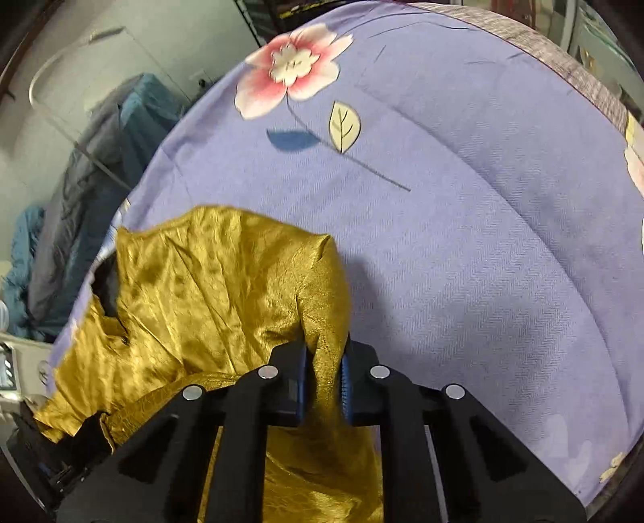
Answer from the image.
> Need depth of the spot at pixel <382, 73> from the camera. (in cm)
16.9 cm
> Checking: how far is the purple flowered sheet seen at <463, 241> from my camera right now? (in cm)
13.6 cm
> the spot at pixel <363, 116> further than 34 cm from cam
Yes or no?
no
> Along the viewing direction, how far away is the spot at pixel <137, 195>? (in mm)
283 mm
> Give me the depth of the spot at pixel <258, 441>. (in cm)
4.9 cm
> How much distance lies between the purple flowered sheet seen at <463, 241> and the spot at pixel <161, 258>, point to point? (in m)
0.239 m
